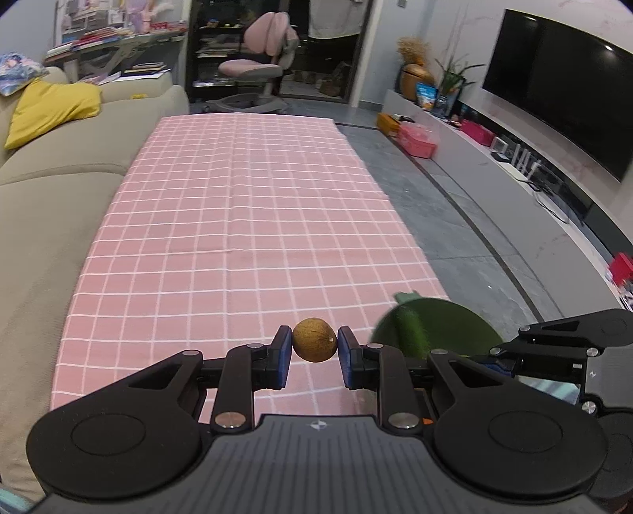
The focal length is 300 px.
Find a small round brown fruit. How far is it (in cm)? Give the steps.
Location: (315, 340)
Edge pixels: (314, 317), (314, 362)
Size in the image = 362 - 317 = 45 px
Physical size ~ 2.3 cm
Depth = focal length * physical size / size in the image = 300 * 2.3 / 45 = 15.3 cm
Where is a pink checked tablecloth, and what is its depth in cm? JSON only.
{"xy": [253, 221], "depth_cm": 51.0}
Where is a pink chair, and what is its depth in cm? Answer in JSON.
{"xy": [259, 37], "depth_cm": 174.7}
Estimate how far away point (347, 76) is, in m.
2.919
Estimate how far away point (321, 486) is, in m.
0.041
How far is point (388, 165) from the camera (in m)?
1.783
